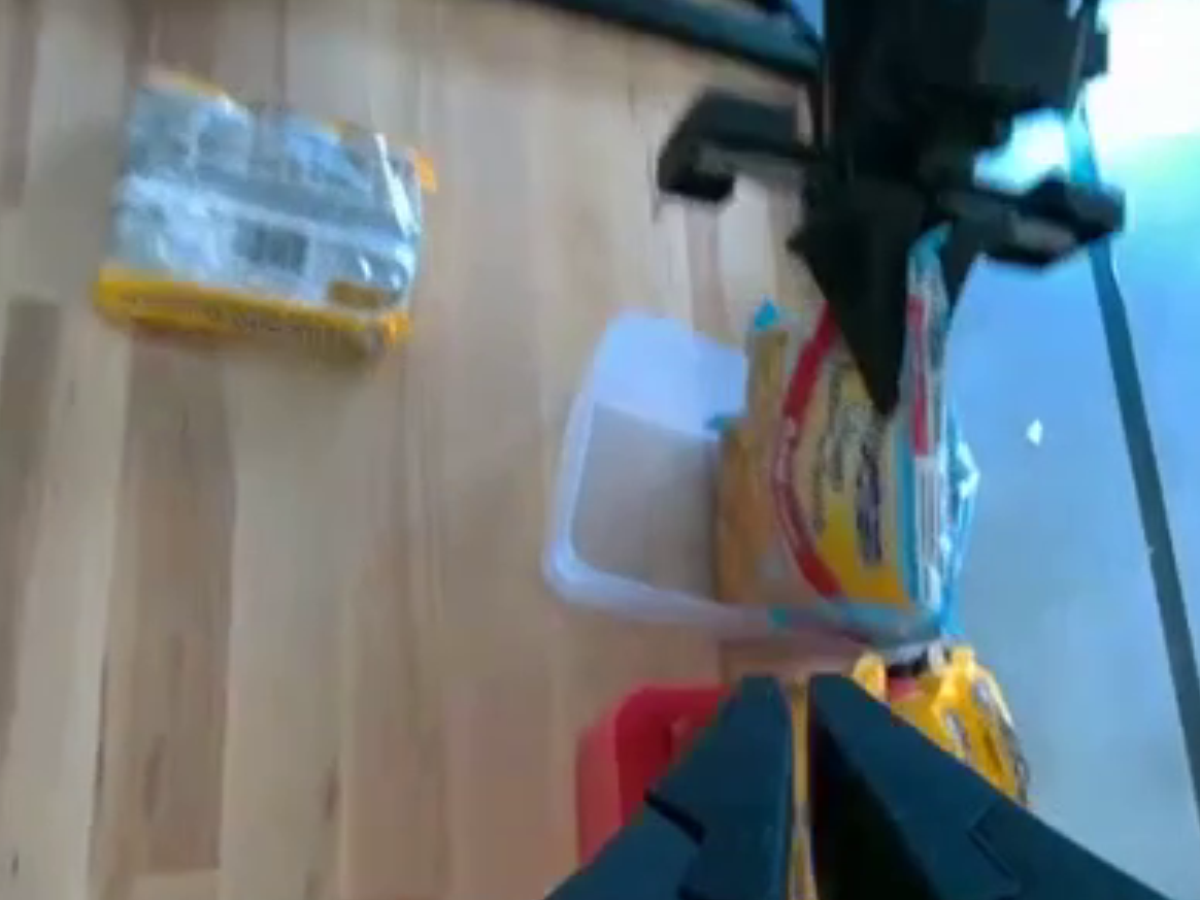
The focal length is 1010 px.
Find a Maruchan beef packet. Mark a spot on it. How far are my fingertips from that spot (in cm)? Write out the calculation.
Where the fingertips would meet: at (810, 712), depth ≈ 10.9 cm
Maruchan beef packet: at (848, 480), depth ≈ 44.3 cm
Forward = object depth - fingertip depth = 44.3 - 10.9 = 33.4 cm
Right of the fingertips ≈ 4.9 cm
Down from the fingertips ≈ -4.5 cm
Total distance = sqrt(forward^2 + right^2 + down^2) = sqrt(33.4^2 + 4.9^2 + (-4.5)^2) = 34.1 cm
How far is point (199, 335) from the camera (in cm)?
43.3
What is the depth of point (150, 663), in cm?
39.1
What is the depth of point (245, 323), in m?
0.428
